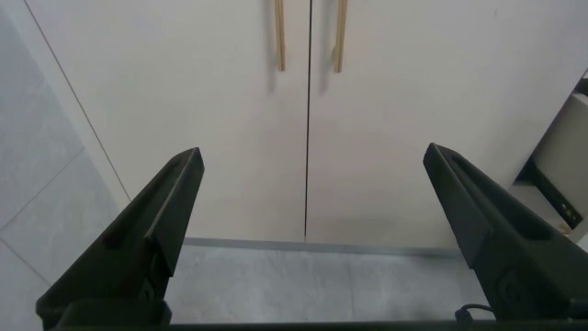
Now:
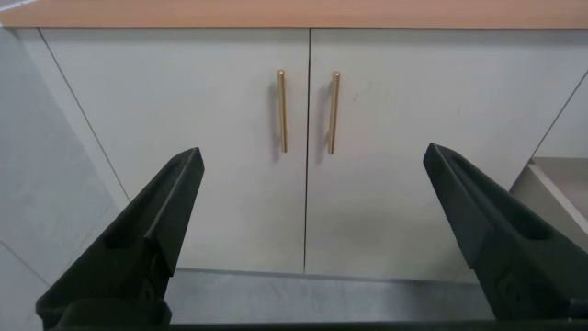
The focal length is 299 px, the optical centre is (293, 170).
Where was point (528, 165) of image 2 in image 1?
[573, 96]
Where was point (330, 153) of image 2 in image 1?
[337, 72]
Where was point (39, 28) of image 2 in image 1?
out of view
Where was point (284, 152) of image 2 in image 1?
[281, 71]
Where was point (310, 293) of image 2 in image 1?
[312, 267]
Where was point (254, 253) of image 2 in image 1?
[248, 217]
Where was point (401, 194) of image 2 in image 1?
[417, 136]
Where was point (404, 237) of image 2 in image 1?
[419, 195]
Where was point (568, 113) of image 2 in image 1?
out of view
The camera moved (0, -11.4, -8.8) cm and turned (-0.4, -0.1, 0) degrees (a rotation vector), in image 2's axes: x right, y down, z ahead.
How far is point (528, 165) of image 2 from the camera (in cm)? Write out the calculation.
Same point in image 1: (573, 96)
Lens distortion: too large to triangulate
Depth by eye ≈ 56.8 cm
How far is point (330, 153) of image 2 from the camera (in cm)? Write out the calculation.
Same point in image 1: (337, 72)
Lens distortion: small
With the camera's turn undone = (337, 72) rotated by (0.4, 0.1, 0) degrees = (338, 70)
Disparity in y = 70 - 153 = -83 px
Pixels from centre = 70 - 170 = -100 px
Depth = (focal length · move down - pixels from centre · move ahead) / disparity = (299 · (-11.4) - (-100) · (-8.8)) / (-83) = (-3408.6 - 880) / (-83) = -4288.6 / (-83) = 51.7 cm
